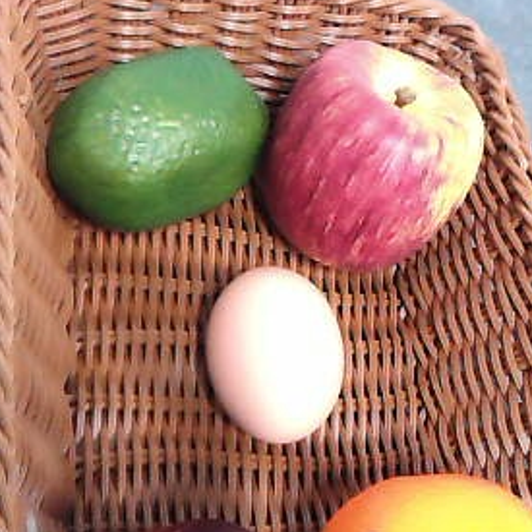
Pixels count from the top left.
- Before I do anything, I need to know how wide the red-yellow apple at column 370, row 163 is.
(A) 25.8 centimetres
(B) 6.7 centimetres
(C) 3.4 centimetres
(D) 13.2 centimetres
- B
- Quick check: how far is the large bright orange fruit at column 461, row 529 from the red-yellow apple at column 370, row 163?
(A) 11.8 centimetres
(B) 6.9 centimetres
- A
